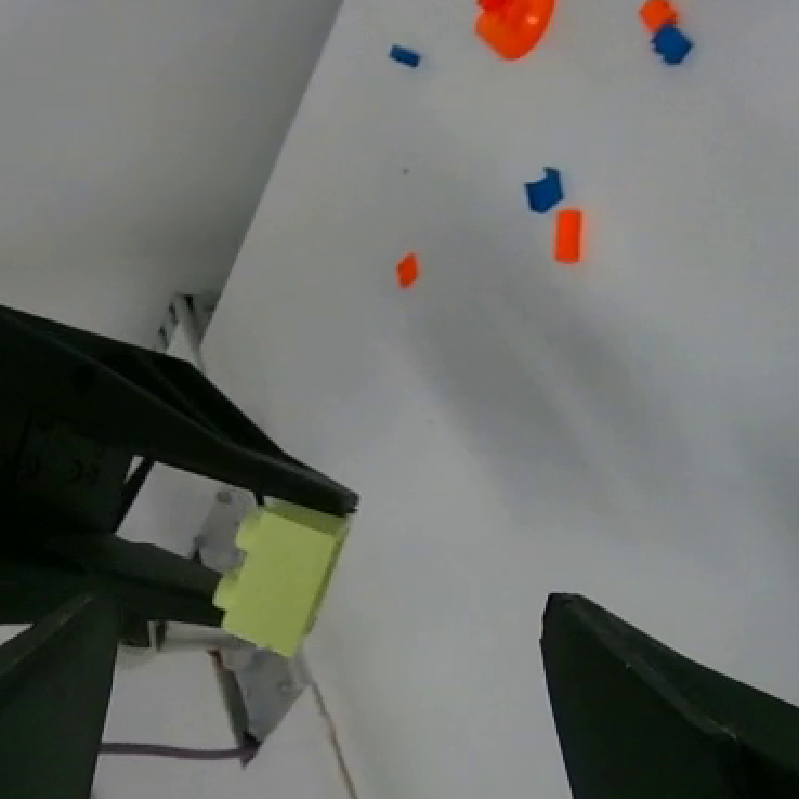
In the photo, the tiny blue brick at <672, 46> is found to the right of the gripper.
Counting only the direction the gripper points, the tiny blue brick at <672, 46> is ahead of the jaw tips by 29.3 centimetres.
The Euclidean distance from the gripper fingertips to the pale yellow-green lego at <269, 598> is 5.8 centimetres.
